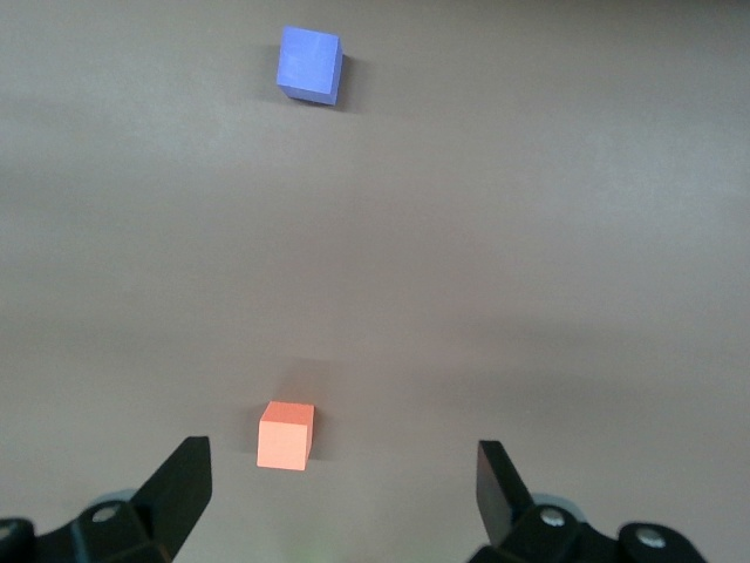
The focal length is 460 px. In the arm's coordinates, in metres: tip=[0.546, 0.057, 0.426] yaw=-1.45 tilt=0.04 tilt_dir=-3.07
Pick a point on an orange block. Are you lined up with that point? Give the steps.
Orange block: at (285, 428)
Going straight down, the gripper lands at: (367, 276)
Gap right in the picture ≈ -0.106 m
Gap up in the picture ≈ -0.184 m
Picture right, in the arm's axes = (cos(yaw), sin(yaw)) = (cos(-1.45), sin(-1.45)) = (0.121, -0.993)
Picture up, in the arm's axes = (-sin(yaw), cos(yaw)) = (0.993, 0.121)
Move = gap right × picture right + gap up × picture up = -0.106 × (0.121, -0.993) + (-0.184) × (0.993, 0.121) = (-0.196, 0.083) m
New position = tip + move = (0.546, 0.057) + (-0.196, 0.083) = (0.350, 0.140) m
Distance to move = √((-0.196)² + 0.083²) = 0.213 m
Lined up (within 0.02 m)? 0.213 ≥ 0.02, so no
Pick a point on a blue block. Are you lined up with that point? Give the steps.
Blue block: at (311, 58)
Going straight down, the gripper lands at: (367, 276)
Gap right in the picture ≈ -0.054 m
Gap up in the picture ≈ 0.248 m
Picture right, in the arm's axes = (cos(yaw), sin(yaw)) = (cos(-1.45), sin(-1.45)) = (0.121, -0.993)
Picture up, in the arm's axes = (-sin(yaw), cos(yaw)) = (0.993, 0.121)
Move = gap right × picture right + gap up × picture up = -0.054 × (0.121, -0.993) + 0.248 × (0.993, 0.121) = (0.240, 0.084) m
New position = tip + move = (0.546, 0.057) + (0.240, 0.084) = (0.786, 0.141) m
Distance to move = √(0.240² + 0.084²) = 0.254 m
Lined up (within 0.02 m)? 0.254 ≥ 0.02, so no
